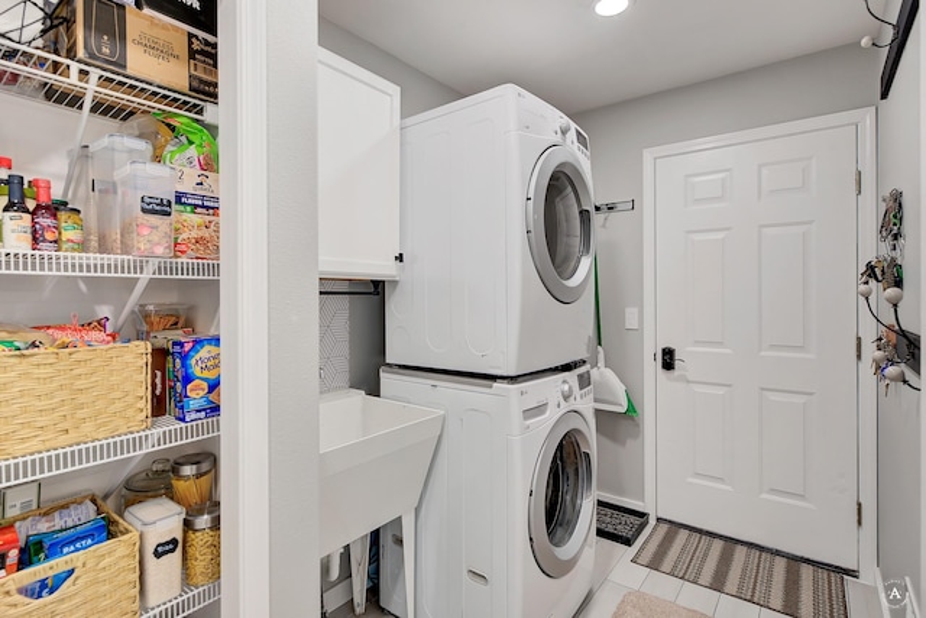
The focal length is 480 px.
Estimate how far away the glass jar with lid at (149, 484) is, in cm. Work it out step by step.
Opposite edges: (169, 459), (122, 509)
Actual size ≈ 17.6 cm
Size in the image = √((169 − 122)² + (509 − 459)²) = 69 px
Distance from the camera = focal length × actual size ÷ size in the image = 480 × 17.6 ÷ 69 = 122.4 cm
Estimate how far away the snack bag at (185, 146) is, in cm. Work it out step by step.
Opposite edges: (158, 155), (218, 155)
Actual size ≈ 14.8 cm
Size in the image = 218 − 158 = 60 px
Distance from the camera = focal length × actual size ÷ size in the image = 480 × 14.8 ÷ 60 = 118.4 cm
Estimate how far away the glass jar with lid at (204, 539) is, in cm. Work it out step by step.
Opposite edges: (202, 504), (201, 586)
Actual size ≈ 19.0 cm
Size in the image = √((202 − 201)² + (586 − 504)²) = 82 px
Distance from the camera = focal length × actual size ÷ size in the image = 480 × 19.0 ÷ 82 = 111.2 cm
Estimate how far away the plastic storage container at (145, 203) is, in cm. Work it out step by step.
Opposite edges: (146, 161), (146, 256)
Actual size ≈ 20.4 cm
Size in the image = 256 − 161 = 95 px
Distance from the camera = focal length × actual size ÷ size in the image = 480 × 20.4 ÷ 95 = 103.1 cm
